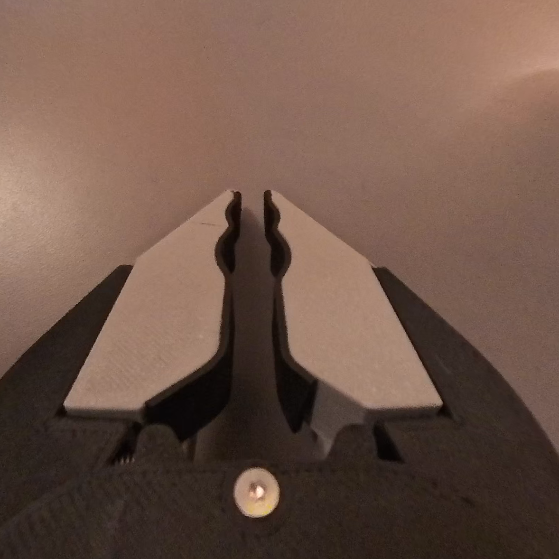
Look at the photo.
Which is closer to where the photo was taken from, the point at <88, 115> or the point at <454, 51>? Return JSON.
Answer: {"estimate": "point at <88, 115>"}
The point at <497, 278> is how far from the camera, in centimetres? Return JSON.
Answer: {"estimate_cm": 17.5}
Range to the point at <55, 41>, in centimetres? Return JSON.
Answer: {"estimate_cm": 15.1}
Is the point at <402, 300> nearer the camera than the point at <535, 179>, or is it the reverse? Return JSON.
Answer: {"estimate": "point at <402, 300>"}
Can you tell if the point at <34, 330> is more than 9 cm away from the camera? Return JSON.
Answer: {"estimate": true}
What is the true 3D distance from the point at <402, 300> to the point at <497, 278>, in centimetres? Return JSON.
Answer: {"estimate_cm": 10.9}
